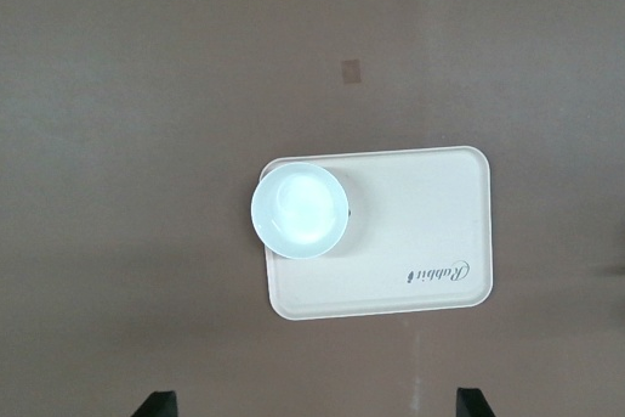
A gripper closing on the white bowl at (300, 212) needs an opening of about 0.119 meters.
